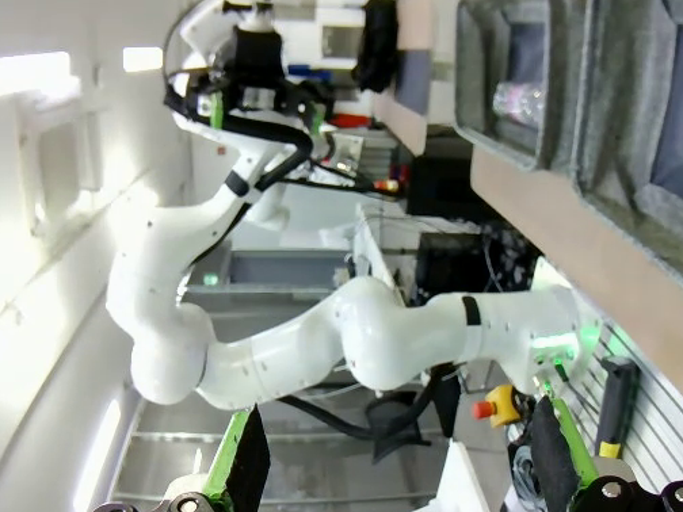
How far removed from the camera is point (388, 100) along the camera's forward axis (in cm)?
224.2

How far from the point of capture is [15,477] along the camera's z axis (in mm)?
1858

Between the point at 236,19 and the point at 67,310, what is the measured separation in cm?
270.9

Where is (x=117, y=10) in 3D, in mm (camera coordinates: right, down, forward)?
(-1786, -1969, 3346)

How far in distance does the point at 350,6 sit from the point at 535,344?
5496 mm

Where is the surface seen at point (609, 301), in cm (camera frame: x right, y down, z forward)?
(28.6, 4.6, 48.0)

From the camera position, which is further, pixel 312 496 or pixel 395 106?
pixel 312 496

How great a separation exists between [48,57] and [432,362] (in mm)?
2796

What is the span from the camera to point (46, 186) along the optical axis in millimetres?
2463

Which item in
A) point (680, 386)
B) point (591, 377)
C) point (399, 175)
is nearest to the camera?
point (680, 386)

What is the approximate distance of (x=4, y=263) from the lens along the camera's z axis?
203.3 cm

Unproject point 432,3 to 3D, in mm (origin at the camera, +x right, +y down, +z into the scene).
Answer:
(309, -884, 1563)

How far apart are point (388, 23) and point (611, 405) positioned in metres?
1.858

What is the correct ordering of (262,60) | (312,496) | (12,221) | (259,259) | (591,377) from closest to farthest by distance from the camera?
(262,60), (591,377), (12,221), (312,496), (259,259)

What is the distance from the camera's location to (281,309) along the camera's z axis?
4.801 meters

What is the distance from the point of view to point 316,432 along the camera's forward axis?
3437 mm

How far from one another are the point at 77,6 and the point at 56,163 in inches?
44.30

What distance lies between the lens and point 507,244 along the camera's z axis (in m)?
2.700

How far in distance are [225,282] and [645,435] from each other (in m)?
4.957

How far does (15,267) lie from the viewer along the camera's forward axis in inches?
83.91

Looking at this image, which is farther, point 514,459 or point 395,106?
point 395,106

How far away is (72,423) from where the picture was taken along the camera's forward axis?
2562mm

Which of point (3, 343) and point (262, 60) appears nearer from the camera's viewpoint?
point (262, 60)
